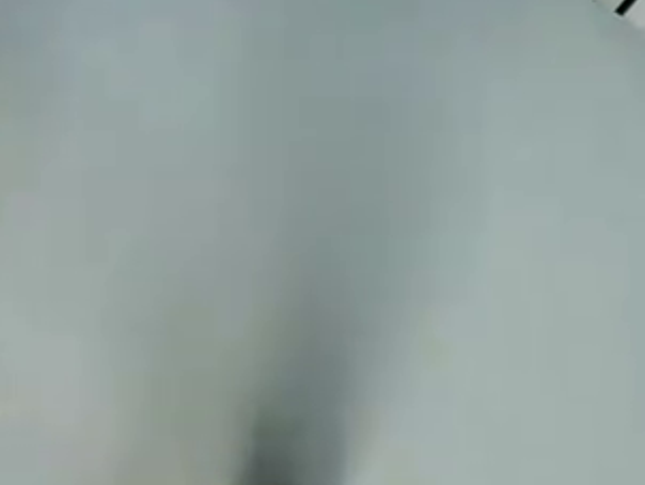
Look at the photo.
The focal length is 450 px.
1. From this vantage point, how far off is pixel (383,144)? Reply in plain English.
Roughly 18.8 centimetres.
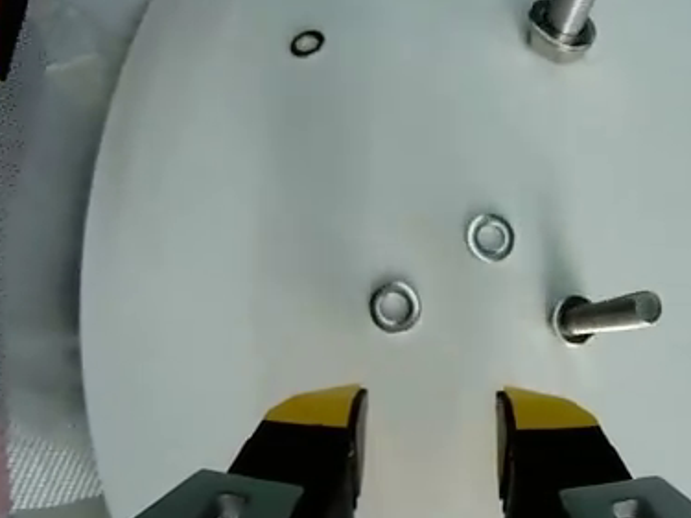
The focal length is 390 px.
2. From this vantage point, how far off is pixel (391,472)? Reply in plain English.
Roughly 13.5 centimetres.
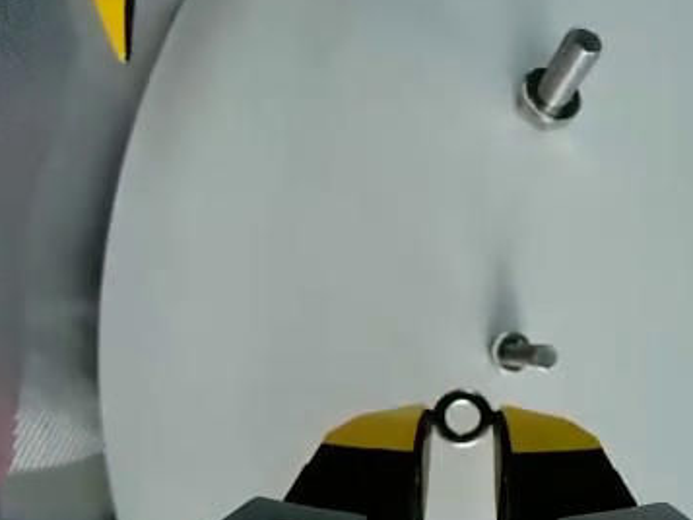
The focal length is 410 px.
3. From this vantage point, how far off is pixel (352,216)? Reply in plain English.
Roughly 21.2 centimetres.
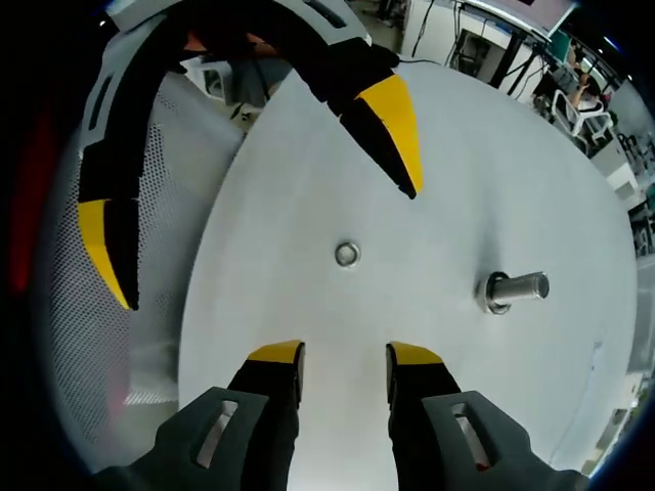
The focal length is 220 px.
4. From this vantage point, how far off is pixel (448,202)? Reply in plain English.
Roughly 17.7 centimetres.
